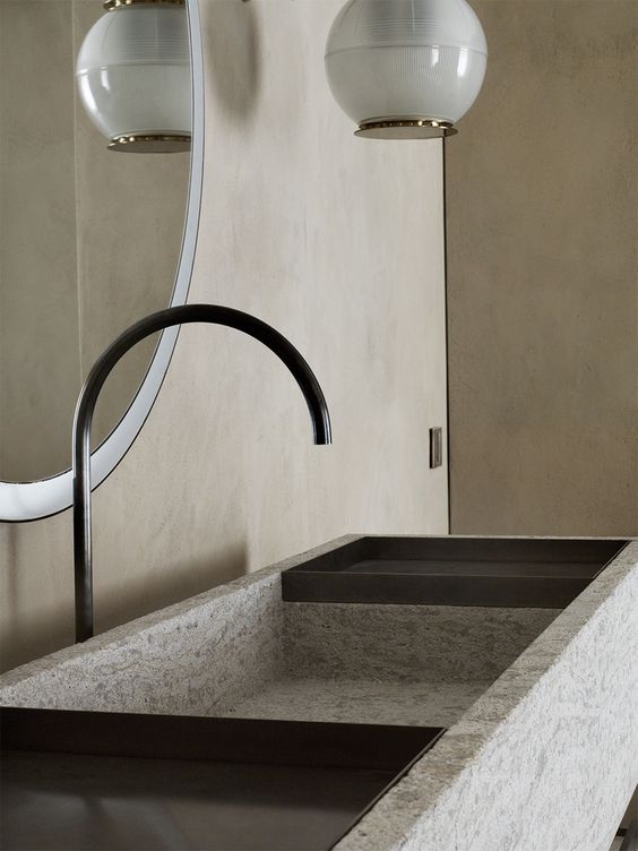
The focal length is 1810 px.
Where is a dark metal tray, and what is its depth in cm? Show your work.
Location: (451, 572)
Endpoints: (282, 578), (624, 544)
Size in the image = sqrt((624 - 282)^2 + (578 - 544)^2) = 344 px
True size: about 47.5 cm
Depth = focal length * true size / size in the image = 1810 * 47.5 / 344 = 249.9 cm
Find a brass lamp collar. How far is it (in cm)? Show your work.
Location: (405, 128)
Endpoints: (355, 130), (457, 130)
Size in the image = 457 - 355 = 102 px
True size: about 15.5 cm
Depth = focal length * true size / size in the image = 1810 * 15.5 / 102 = 275.0 cm
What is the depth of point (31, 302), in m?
1.911
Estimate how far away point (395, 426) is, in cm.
358.7
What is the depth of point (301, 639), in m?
2.340
